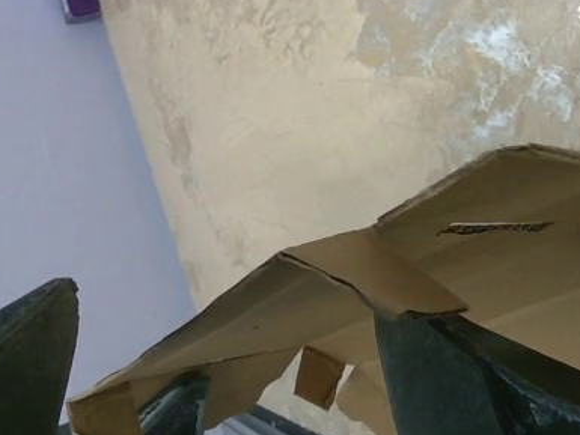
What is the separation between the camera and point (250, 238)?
1.720ft

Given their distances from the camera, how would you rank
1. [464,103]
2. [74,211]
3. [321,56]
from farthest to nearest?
[74,211]
[321,56]
[464,103]

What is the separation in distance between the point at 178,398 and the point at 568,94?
17.9 centimetres

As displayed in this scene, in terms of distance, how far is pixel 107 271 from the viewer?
0.75 m

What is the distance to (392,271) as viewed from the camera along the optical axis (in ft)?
0.44

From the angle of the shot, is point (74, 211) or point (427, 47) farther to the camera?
point (74, 211)

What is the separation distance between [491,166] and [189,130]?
0.49 meters

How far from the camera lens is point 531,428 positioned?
0.246 ft

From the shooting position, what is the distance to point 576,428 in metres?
0.07

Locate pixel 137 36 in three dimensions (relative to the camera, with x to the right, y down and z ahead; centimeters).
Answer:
(-16.8, -20.0, 64.1)

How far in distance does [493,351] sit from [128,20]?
640 mm

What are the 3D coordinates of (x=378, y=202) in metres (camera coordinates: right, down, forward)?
(0.049, -0.009, 0.343)

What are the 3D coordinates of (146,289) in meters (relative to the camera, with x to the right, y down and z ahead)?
(-0.190, 0.096, 0.772)

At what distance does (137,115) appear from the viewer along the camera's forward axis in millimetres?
728

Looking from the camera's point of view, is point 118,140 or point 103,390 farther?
point 118,140

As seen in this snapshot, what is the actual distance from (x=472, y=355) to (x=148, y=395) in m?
0.15

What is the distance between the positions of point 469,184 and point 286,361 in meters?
0.14

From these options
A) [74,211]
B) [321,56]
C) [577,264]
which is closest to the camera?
[577,264]

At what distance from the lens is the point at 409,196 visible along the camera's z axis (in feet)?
1.04

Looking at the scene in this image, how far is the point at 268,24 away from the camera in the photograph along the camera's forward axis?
388mm

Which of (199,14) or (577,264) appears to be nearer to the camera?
(577,264)

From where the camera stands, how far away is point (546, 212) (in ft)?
0.51

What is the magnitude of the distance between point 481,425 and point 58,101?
0.76 meters
